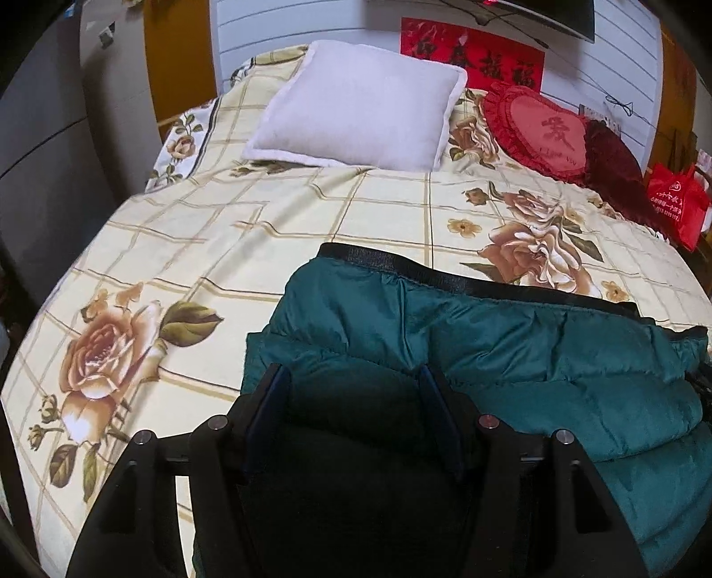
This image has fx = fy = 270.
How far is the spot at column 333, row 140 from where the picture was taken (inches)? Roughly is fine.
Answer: Roughly 18 in
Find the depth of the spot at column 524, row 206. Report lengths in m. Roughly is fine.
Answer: Roughly 0.37 m
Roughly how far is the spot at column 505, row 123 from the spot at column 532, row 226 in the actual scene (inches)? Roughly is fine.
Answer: Roughly 22 in
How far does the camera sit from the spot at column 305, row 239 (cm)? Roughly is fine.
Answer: Roughly 30 cm
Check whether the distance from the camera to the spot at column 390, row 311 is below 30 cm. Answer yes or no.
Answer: Yes
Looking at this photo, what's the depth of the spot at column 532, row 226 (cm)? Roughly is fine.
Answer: Roughly 32 cm
